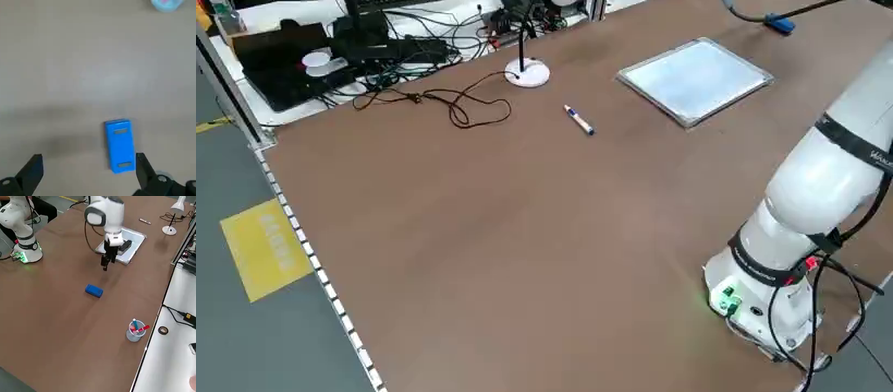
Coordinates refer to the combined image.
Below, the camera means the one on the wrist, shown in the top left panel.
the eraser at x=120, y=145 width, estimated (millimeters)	59
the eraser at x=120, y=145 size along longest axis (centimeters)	11.3
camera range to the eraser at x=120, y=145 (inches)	13.3
